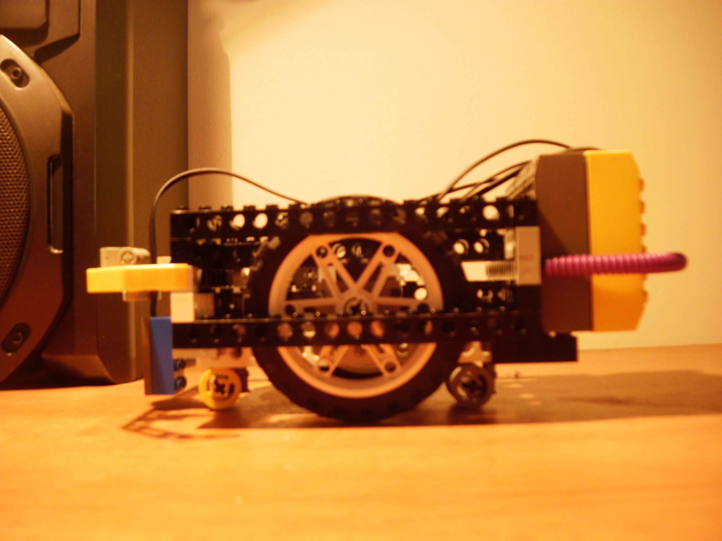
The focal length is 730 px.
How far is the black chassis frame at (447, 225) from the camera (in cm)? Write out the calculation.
Edges: (173, 340), (575, 340)
True size ≈ 16.1 cm
Apparent size = 575 - 173 = 402 px
Distance = focal length × true size / apparent size = 730 × 16.1 / 402 = 29.2 cm
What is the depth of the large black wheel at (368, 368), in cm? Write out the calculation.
Edges: (253, 350), (462, 350)
True size ≈ 7.6 cm
Apparent size = 462 - 253 = 209 px
Distance = focal length × true size / apparent size = 730 × 7.6 / 209 = 26.5 cm
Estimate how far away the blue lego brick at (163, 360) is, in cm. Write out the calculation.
Edges: (160, 317), (163, 394)
True size ≈ 3.2 cm
Apparent size = √((163 - 160)² + (394 - 317)²) = 77 px
Distance = focal length × true size / apparent size = 730 × 3.2 / 77 = 30.3 cm
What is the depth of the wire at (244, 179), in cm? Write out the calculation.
Edges: (150, 315), (301, 200)
True size ≈ 7.7 cm
Apparent size = √((301 - 150)² + (315 - 200)²) = 190 px
Distance = focal length × true size / apparent size = 730 × 7.7 / 190 = 29.6 cm
